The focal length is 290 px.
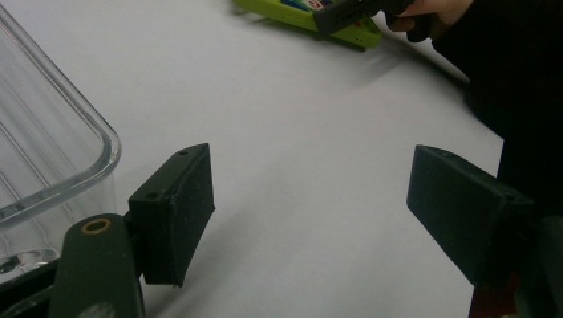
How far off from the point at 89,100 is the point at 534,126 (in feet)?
1.23

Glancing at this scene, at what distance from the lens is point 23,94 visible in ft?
0.47

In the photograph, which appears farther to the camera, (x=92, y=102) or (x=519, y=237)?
(x=92, y=102)

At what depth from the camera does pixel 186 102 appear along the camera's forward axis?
17.8cm

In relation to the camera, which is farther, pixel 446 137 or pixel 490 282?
pixel 446 137

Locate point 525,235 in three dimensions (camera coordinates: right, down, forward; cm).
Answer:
(5.7, 1.8, 6.7)

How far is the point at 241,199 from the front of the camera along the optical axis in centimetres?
15.4

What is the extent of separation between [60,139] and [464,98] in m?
0.37

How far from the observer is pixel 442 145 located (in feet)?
0.84

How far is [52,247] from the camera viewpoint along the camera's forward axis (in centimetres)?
10.9

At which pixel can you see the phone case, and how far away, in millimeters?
[292,15], 259 millimeters

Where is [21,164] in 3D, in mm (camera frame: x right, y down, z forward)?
(-112, 2, 123)

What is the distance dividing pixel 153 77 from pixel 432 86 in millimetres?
281

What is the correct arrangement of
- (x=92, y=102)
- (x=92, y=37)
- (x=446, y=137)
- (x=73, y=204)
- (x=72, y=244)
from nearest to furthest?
(x=72, y=244) < (x=73, y=204) < (x=92, y=102) < (x=92, y=37) < (x=446, y=137)

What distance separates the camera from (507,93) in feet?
0.95

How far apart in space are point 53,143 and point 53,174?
18mm

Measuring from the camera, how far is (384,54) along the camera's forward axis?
31.4cm

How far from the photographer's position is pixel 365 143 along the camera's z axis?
219 mm
